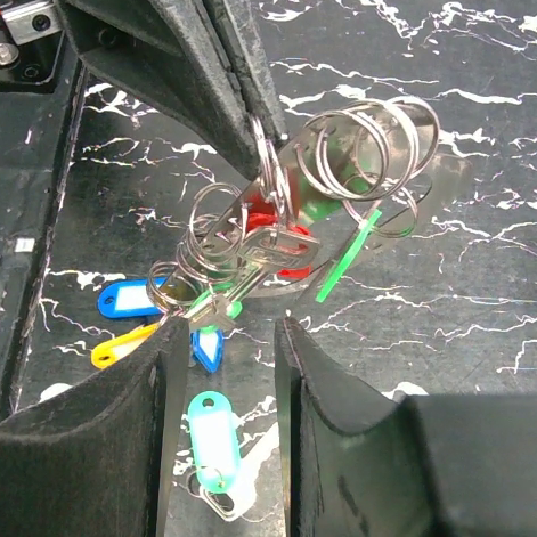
[INFO] the green tag at 209,411 longest visible dimension: 49 mm
[INFO] sensor-to-green tag at 209,411 distance: 251 mm
[INFO] the green tag at 209,411 aperture needed: 22 mm
[INFO] point-to-point distance the green tag at 209,411–the blue-tagged key at 124,300: 75 mm
